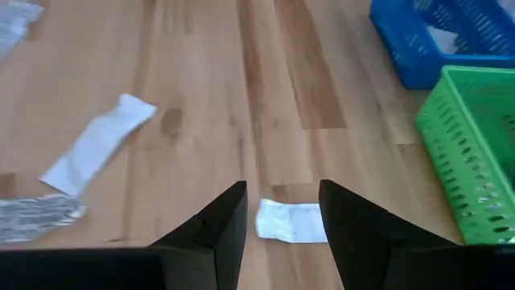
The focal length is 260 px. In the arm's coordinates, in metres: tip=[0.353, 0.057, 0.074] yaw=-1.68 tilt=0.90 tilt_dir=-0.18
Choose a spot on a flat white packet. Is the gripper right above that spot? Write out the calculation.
Flat white packet: at (291, 221)
Spot straight below the gripper: (267, 233)
Offset right in the picture ≈ 0.017 m
Offset up in the picture ≈ 0.008 m
Picture right, in the arm's axes = (cos(yaw), sin(yaw)) = (cos(-1.68), sin(-1.68)) = (-0.109, -0.994)
Picture up, in the arm's axes = (-sin(yaw), cos(yaw)) = (0.994, -0.109)
Move = offset right × picture right + offset up × picture up = 0.017 × (-0.109, -0.994) + 0.008 × (0.994, -0.109) = (0.006, -0.018) m
New position = tip + move = (0.353, 0.057) + (0.006, -0.018) = (0.359, 0.039) m
Length of the move = √(0.006² + (-0.018)²) = 0.019 m
Lined up (within 0.02 m)? 0.019 < 0.02, so yes
